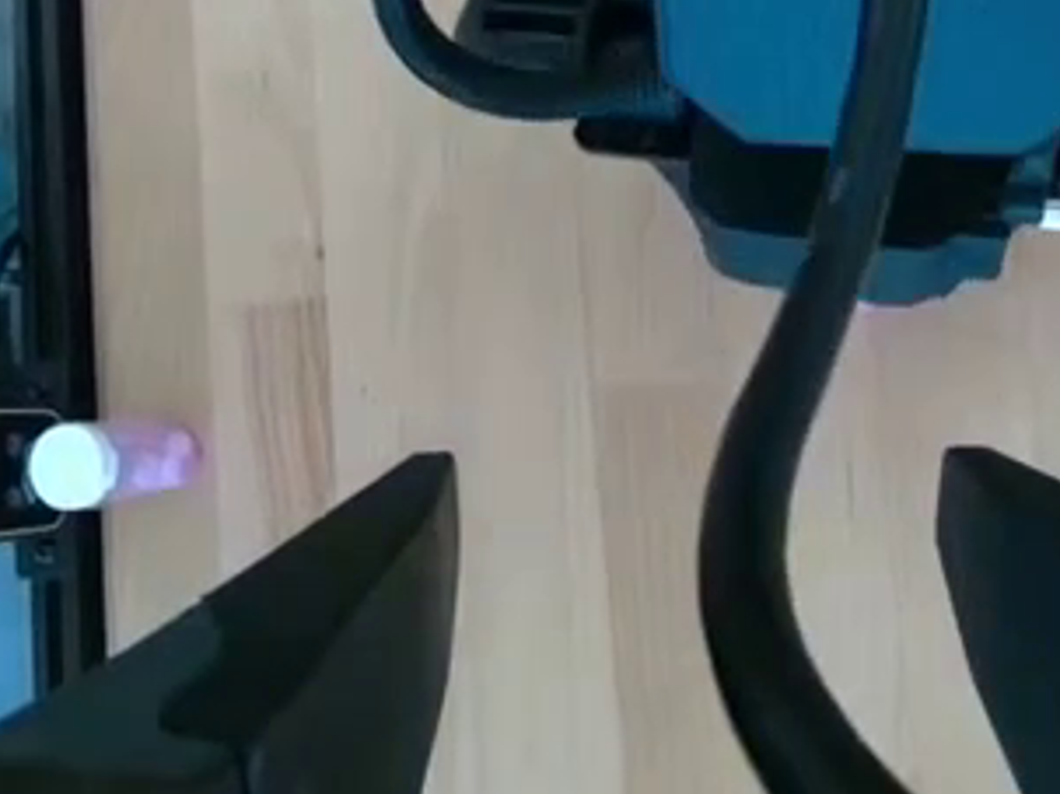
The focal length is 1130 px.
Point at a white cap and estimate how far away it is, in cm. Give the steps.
Location: (71, 466)
Edges: (26, 466), (117, 466)
Size in pixels = 117 - 26 = 91 px
Actual size ~ 3.0 cm
Distance from the camera = focal length * actual size / size in pixels = 1130 * 3.0 / 91 = 37.3 cm
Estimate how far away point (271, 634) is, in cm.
6.6
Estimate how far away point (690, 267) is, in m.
0.383
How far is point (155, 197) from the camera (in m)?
0.429
